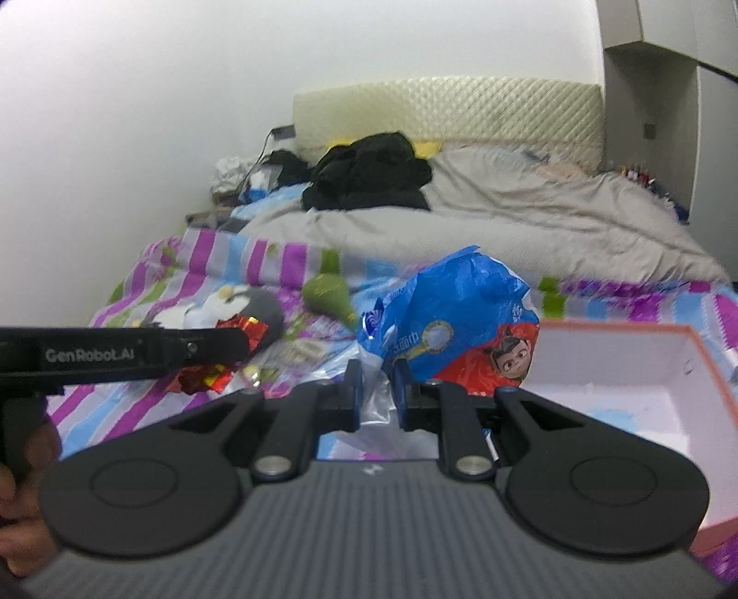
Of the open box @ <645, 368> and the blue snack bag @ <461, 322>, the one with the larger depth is the open box.
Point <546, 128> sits one hundred sixty-three centimetres from the camera.
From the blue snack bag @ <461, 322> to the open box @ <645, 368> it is forty-six centimetres.
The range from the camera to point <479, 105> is one hundred seventy centimetres.
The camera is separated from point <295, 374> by fifty-six centimetres.
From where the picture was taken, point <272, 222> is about ninety-six centimetres away.
